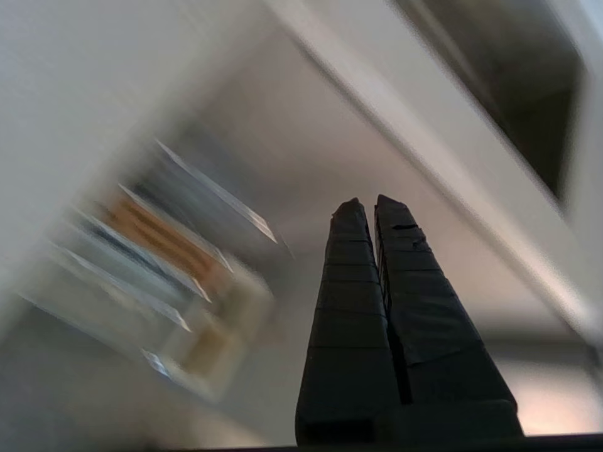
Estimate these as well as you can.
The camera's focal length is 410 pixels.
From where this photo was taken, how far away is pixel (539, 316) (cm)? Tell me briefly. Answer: Roughly 67.0 cm.
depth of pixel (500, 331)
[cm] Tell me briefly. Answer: I'd estimate 78.5 cm.
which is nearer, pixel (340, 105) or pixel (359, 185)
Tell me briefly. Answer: pixel (340, 105)
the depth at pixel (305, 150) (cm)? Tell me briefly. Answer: That's 59.4 cm.
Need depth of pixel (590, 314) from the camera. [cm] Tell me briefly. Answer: Roughly 57.4 cm.
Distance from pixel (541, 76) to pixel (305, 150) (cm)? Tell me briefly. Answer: They're about 52.9 cm apart.
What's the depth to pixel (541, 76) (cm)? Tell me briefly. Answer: The camera is 76.5 cm from pixel (541, 76).
